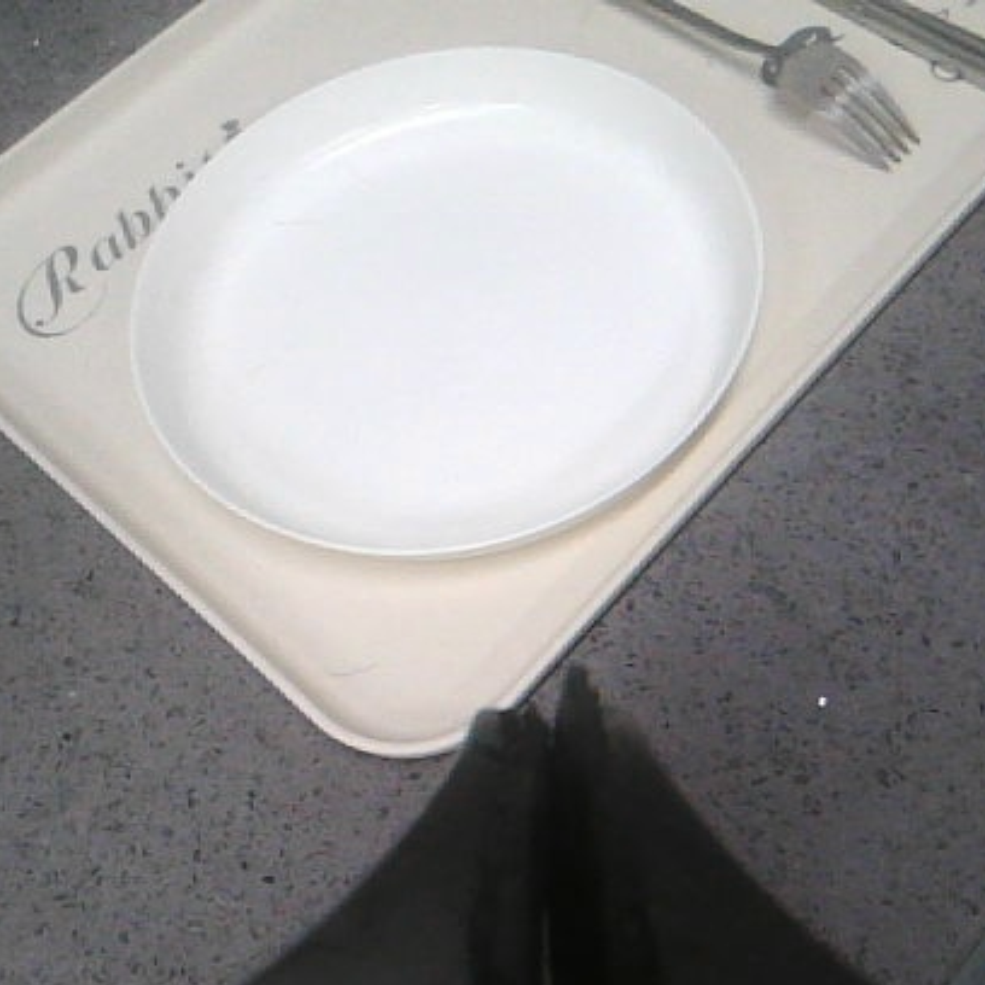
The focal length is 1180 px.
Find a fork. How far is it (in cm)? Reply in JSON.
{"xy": [809, 71], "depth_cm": 38.7}
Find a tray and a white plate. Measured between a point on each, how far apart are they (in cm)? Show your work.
Tray: at (6, 283), depth ≈ 39.0 cm
White plate: at (450, 300), depth ≈ 36.2 cm
Gap across the image ≈ 14.8 cm
Depth gap = 39.0 - 36.2 = 2.8 cm
Straight-line distance = sqrt(gap across the image^2 + depth gap^2) = sqrt(14.8^2 + 2.8^2) = 15.1 cm
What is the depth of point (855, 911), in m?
0.269
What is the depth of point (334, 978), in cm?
6.7
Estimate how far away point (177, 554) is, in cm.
33.0
